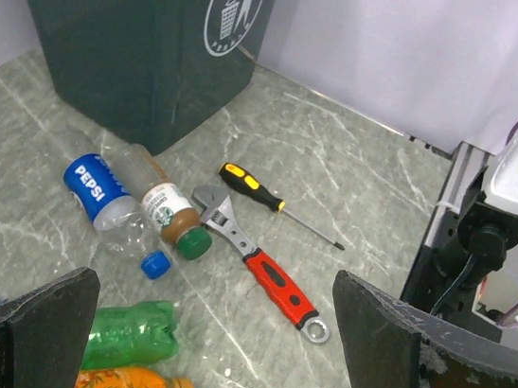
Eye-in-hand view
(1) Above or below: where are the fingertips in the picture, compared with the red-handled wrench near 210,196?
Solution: below
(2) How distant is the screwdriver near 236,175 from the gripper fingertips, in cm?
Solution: 41.9 cm
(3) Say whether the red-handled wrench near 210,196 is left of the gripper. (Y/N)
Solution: Y
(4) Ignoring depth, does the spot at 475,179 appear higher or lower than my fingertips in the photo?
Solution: higher
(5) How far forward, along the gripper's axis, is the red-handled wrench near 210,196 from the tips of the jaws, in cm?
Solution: 29.9 cm
